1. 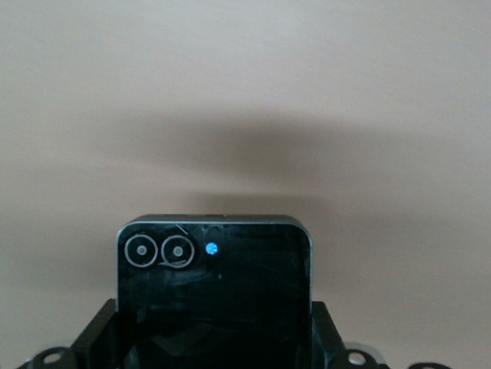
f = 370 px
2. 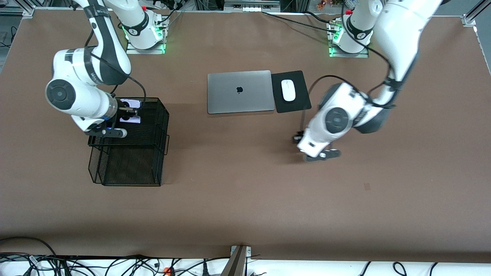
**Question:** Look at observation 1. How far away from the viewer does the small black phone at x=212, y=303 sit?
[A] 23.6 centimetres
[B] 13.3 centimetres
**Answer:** B

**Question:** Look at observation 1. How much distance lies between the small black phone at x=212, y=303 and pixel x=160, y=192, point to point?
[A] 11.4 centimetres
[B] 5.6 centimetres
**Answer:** A

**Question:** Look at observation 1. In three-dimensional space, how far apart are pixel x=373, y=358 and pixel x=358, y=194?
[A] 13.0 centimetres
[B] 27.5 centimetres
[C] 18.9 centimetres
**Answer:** A

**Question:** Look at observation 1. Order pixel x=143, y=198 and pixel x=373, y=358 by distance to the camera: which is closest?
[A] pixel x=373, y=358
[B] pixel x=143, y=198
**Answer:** A

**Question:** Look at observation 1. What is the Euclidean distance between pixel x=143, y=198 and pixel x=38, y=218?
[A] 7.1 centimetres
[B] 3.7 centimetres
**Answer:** A

